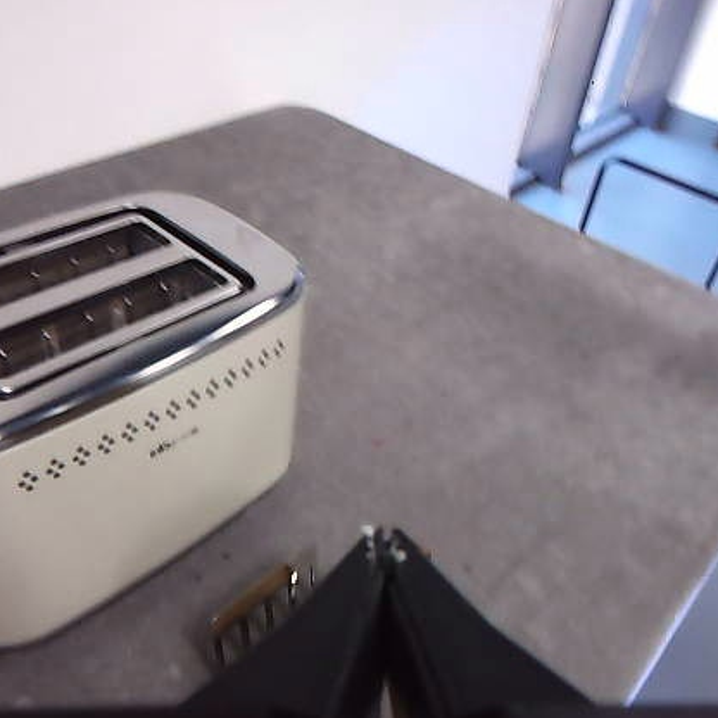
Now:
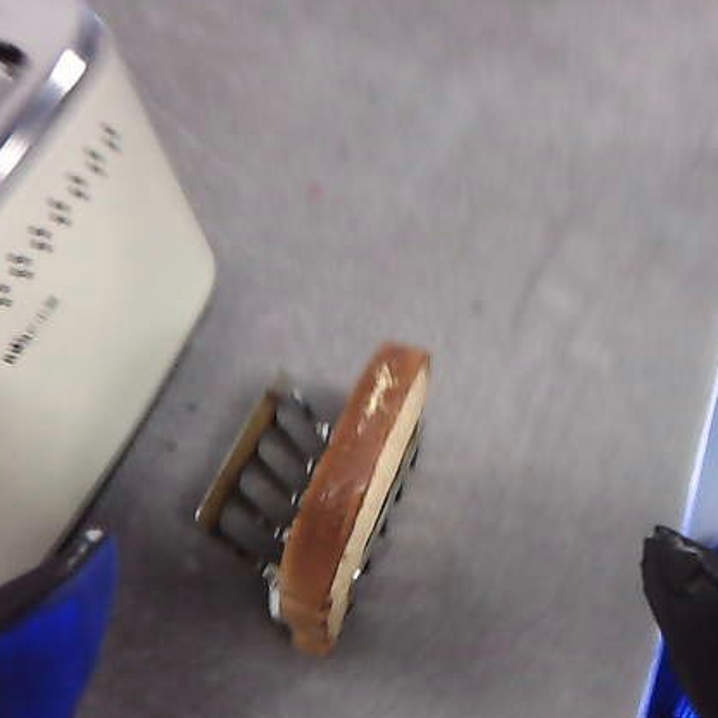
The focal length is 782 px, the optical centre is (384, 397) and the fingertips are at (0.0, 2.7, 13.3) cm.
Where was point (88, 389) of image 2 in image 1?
[177, 502]
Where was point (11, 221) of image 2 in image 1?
[202, 370]
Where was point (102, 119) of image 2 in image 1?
[279, 335]
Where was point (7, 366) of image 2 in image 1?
[149, 458]
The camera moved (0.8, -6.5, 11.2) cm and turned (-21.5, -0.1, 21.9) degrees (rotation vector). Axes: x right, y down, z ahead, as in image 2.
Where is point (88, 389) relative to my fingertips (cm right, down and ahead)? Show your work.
In image 1: (177, 502)
Lens distortion: small
Without the rotation = (177, 502) rotated by (21.5, 0.1, -21.9) degrees = (176, 283)
Shift in y = 283 - 389 = -106 px
Pixels from centre = 283 - 397 = -114 px
Depth = (focal length * move down - pixels from centre * move ahead) / shift = (782 * (-6.5) - (-114) * 11.2) / (-106) = (-5083 - (-1276.8)) / (-106) = -3806.2 / (-106) = 35.9 cm
Right of the camera = (x - centre x) * depth / focal length = (88 - 384) * 35.9 / 782 = -13.6 cm
Down from the camera = (y - centre y) * depth / focal length = (389 - 397) * 35.9 / 782 = -0.4 cm
From the fingertips = (right, down, depth) - fingertips = (-13.6, -0.4, 35.9) - (0.0, 2.7, 13.3) = (-13.6, -3.1, 22.6) cm
Between the fingers? no
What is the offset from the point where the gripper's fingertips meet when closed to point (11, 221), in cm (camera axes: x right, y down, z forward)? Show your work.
In image 1: (202, 370)
Lens distortion: small
Without the rotation = (202, 370) rotated by (21.5, 0.1, -21.9) degrees = (136, 144)
Shift in x = 136 - 11 = 125 px
Pixels from centre = 136 - 384 = -248 px
Depth = (focal length * move right - pixels from centre * move ahead) / shift = (782 * 0.8 - (-248) * 11.2) / 125 = (625.6 - (-2777.6)) / 125 = 3403.2 / 125 = 27.2 cm
Right of the camera = (x - centre x) * depth / focal length = (11 - 384) * 27.2 / 782 = -13.0 cm
Down from the camera = (y - centre y) * depth / focal length = (221 - 397) * 27.2 / 782 = -6.1 cm
From the fingertips = (right, down, depth) - fingertips = (-13.0, -6.1, 27.2) - (0.0, 2.7, 13.3) = (-13.0, -8.8, 13.9) cm
Between the fingers? no
